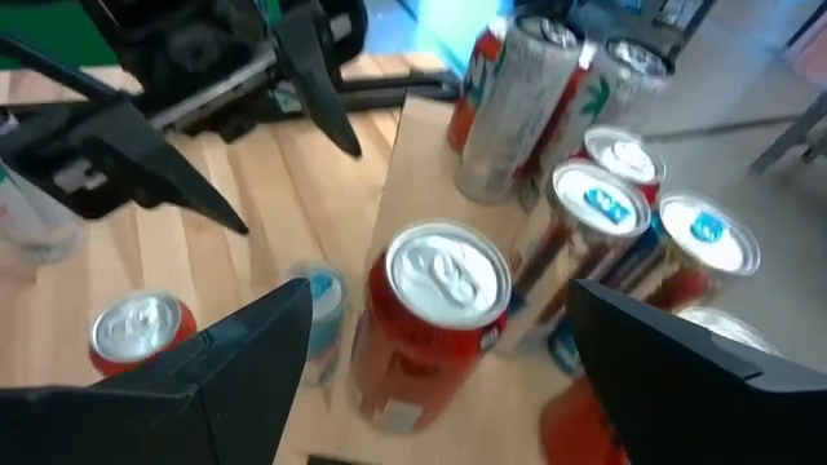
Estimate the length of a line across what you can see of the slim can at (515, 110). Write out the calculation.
Real size: about 4.9 cm
Opposite edges: (489, 97), (544, 125)
Size in pixels = sqrt((544 - 489)^2 + (125 - 97)^2) = 62 px
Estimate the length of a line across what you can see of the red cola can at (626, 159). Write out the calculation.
Real size: about 5.5 cm
Opposite edges: (585, 134), (662, 181)
Size in pixels = sqrt((662 - 585)^2 + (181 - 134)^2) = 90 px
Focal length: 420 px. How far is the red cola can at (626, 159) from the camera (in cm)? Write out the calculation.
Depth = focal length * real size / size in pixels = 420 * 5.5 / 90 = 25.7 cm
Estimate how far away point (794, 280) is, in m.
1.898
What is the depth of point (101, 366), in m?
0.271
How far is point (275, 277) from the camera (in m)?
0.468
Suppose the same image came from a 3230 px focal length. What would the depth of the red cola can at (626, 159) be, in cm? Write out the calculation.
Depth = focal length * real size / size in pixels = 3230 * 5.5 / 90 = 197.4 cm
